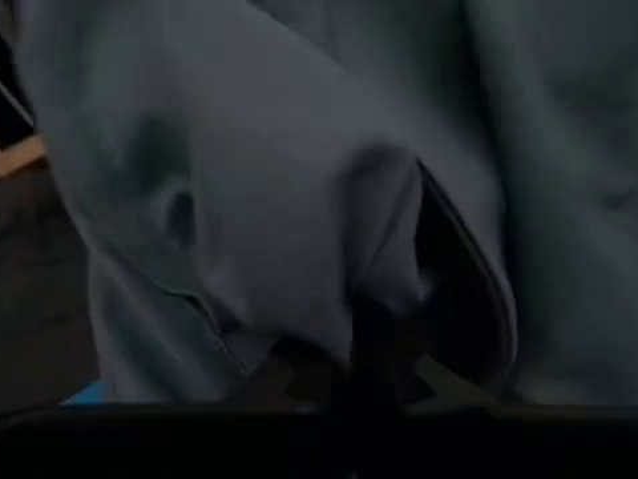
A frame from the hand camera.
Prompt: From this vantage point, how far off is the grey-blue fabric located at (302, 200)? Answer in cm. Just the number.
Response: 9.0

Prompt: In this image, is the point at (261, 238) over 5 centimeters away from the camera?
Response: yes

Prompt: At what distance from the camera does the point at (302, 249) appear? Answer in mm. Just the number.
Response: 92

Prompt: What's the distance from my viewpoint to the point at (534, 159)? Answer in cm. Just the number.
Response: 12.5

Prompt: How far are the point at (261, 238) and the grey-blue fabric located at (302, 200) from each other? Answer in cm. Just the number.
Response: 1.3

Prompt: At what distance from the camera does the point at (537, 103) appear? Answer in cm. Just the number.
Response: 12.4

